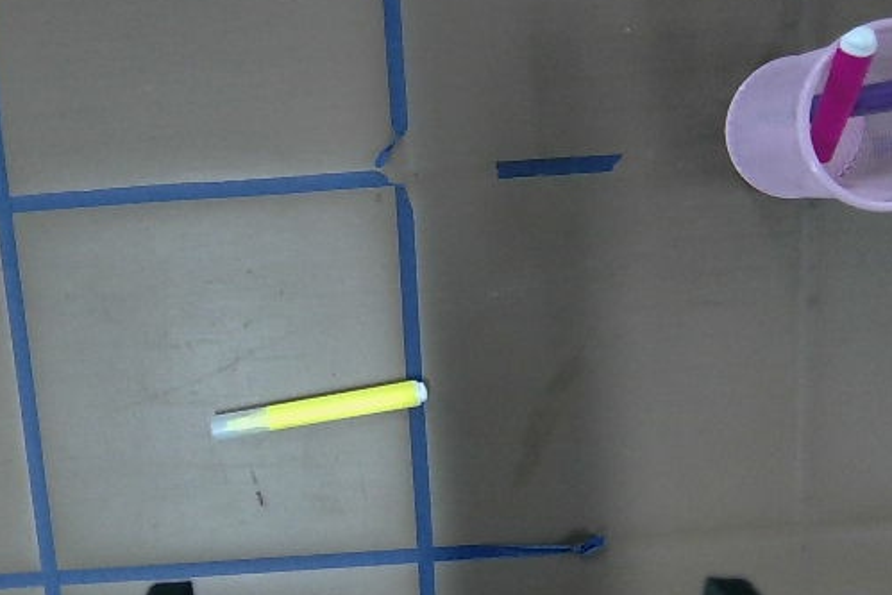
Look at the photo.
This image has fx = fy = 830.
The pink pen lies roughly 0.335 metres from the fingertips.
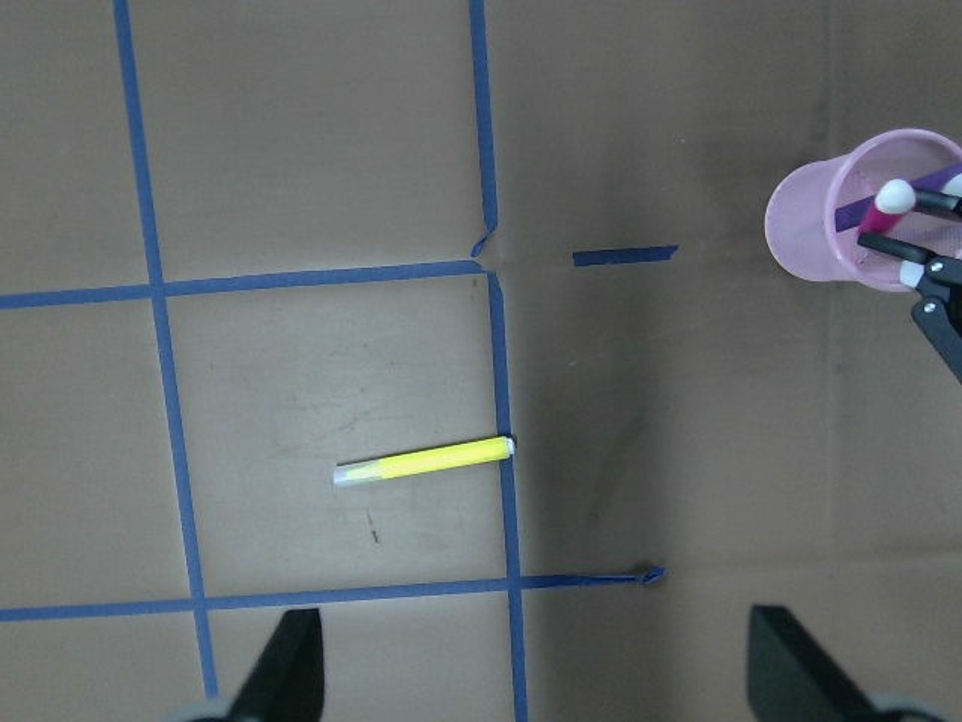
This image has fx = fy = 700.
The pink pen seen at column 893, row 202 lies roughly 0.297 metres from the fingertips.
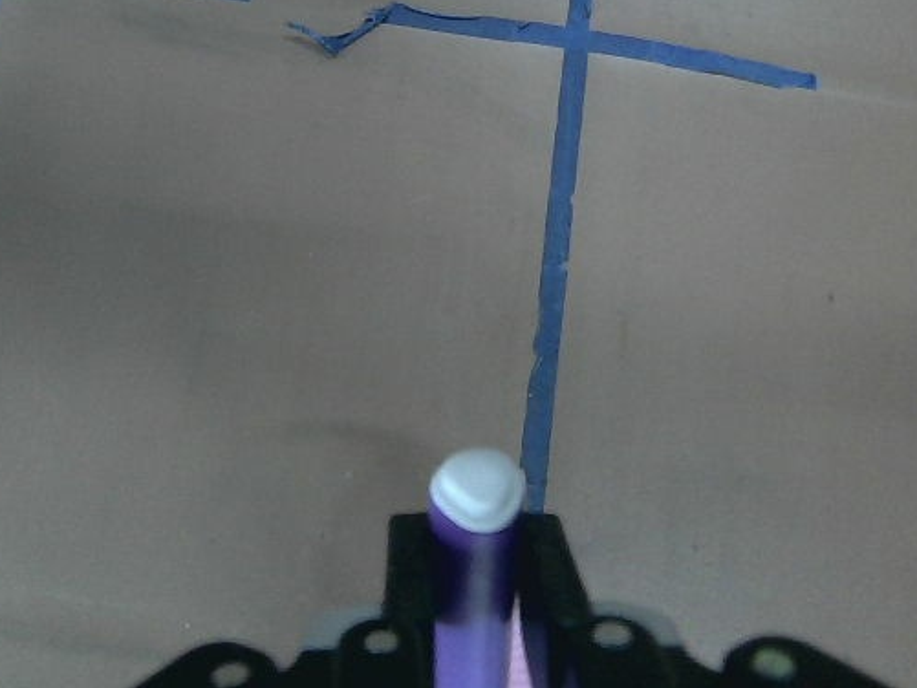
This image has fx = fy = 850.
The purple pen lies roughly 0.027 metres from the fingertips.
